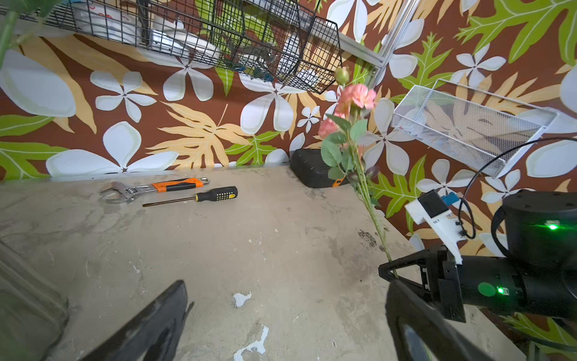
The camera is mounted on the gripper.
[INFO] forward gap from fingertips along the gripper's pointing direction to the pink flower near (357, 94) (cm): 27.3
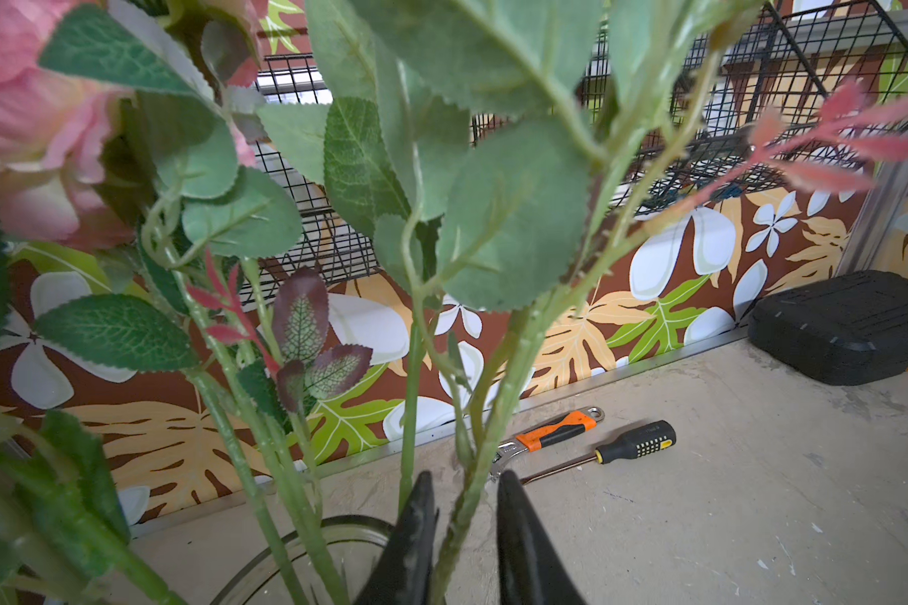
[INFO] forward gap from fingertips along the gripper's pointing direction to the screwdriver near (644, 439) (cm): 21.4
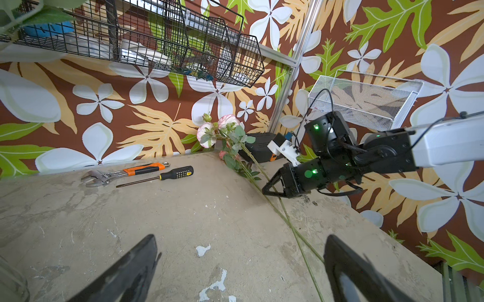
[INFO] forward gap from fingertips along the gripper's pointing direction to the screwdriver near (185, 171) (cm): 35.3
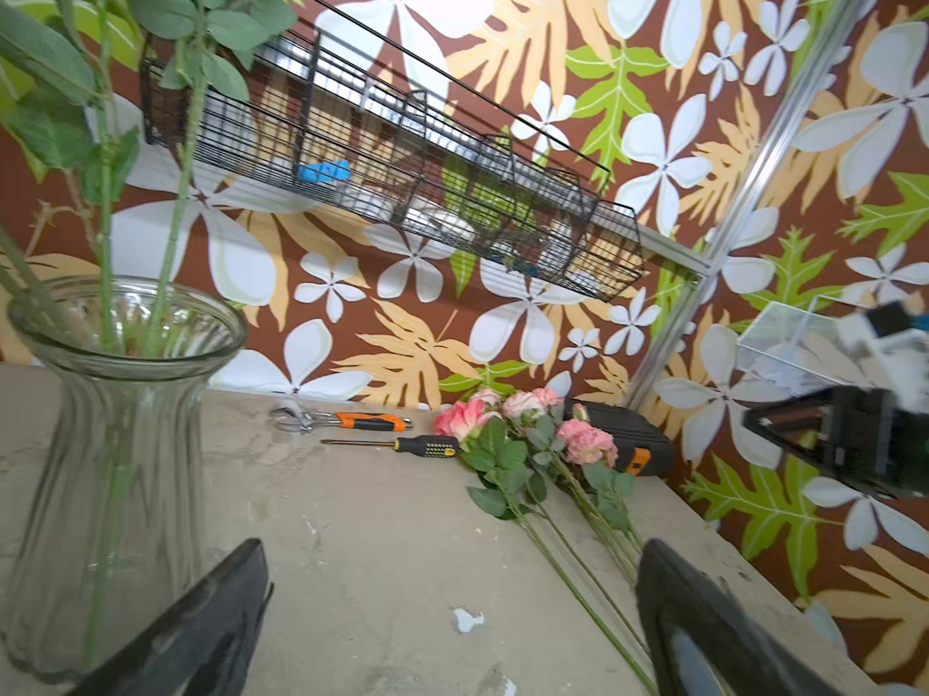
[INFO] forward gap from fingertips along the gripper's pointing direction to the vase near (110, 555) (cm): 8.2
